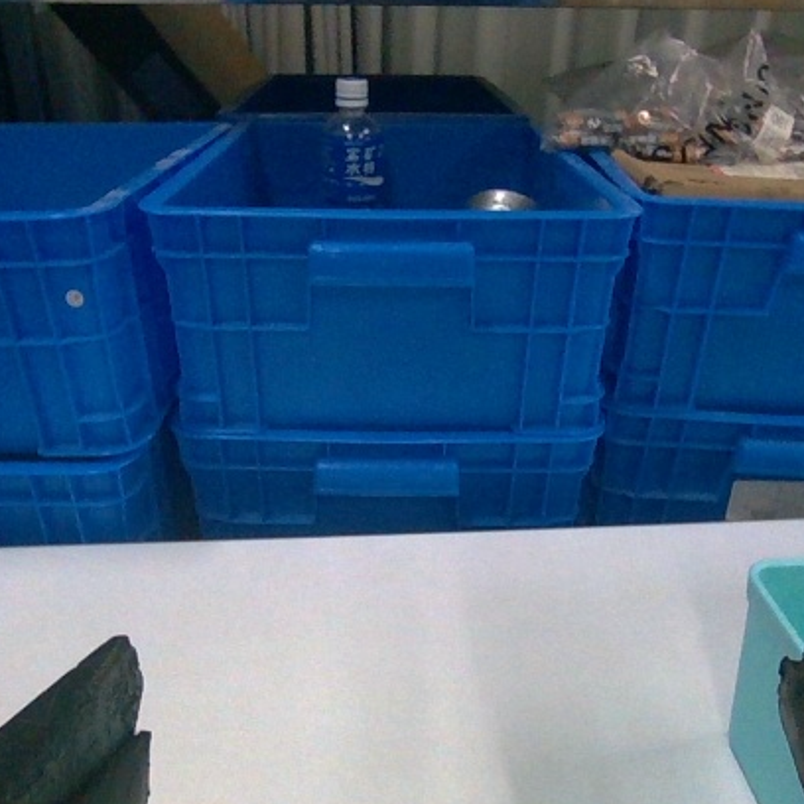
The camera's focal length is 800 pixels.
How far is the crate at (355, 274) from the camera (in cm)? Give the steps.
Actual size ≈ 28.9 cm
Edge pixels: (168, 274), (615, 274)
Size in the image = 615 - 168 = 447 px
Depth = focal length × actual size / size in the image = 800 × 28.9 / 447 = 51.7 cm
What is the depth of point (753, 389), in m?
0.603
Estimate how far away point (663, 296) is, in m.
0.568
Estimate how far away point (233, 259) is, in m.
0.503
